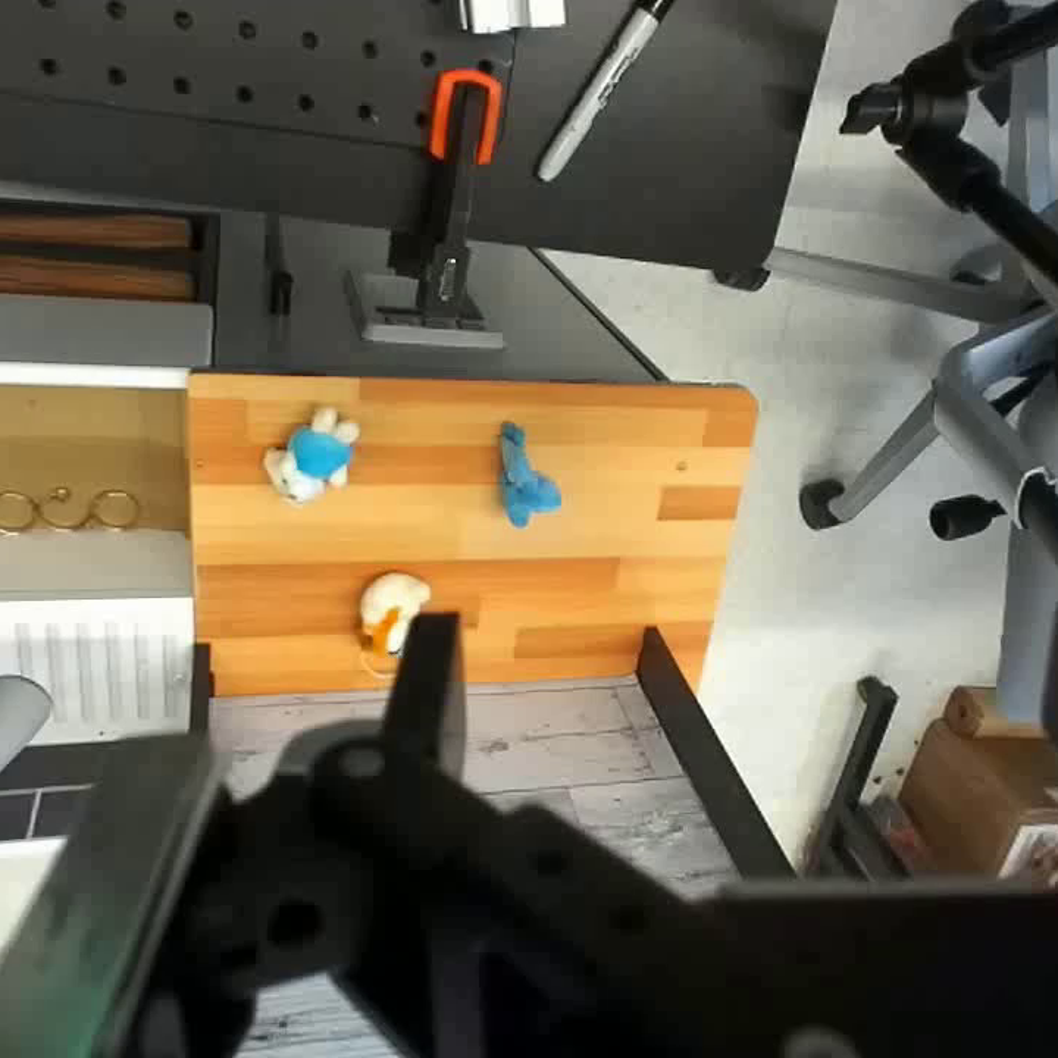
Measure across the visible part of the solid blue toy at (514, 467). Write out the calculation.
True size ~ 5.7 cm
Edge pixels: (500, 442), (538, 511)
Apparent size = sqrt((538 - 500)**2 + (511 - 442)**2) = 79 px
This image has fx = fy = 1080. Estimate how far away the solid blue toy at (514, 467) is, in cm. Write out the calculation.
Distance from the camera = focal length * true size / apparent size = 1080 * 5.7 / 79 = 77.9 cm
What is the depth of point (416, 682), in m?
0.13
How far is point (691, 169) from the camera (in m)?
0.71
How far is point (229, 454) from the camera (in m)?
0.71
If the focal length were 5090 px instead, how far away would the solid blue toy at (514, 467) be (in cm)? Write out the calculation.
Distance from the camera = focal length * true size / apparent size = 5090 * 5.7 / 79 = 367.3 cm
